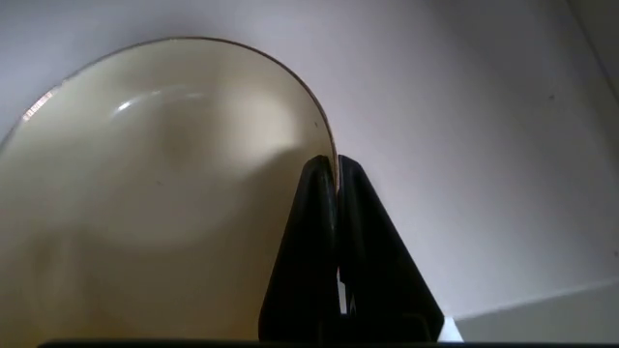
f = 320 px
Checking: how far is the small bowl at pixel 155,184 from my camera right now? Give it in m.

That's 0.157 m.

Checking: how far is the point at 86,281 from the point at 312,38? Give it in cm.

It comes to 15.9 cm.

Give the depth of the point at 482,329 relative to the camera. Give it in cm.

Around 13.3 cm.

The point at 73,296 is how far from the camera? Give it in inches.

5.5 in or so.

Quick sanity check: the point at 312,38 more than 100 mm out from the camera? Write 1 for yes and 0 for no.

1

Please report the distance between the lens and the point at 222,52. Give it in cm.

Approximately 14.8 cm.

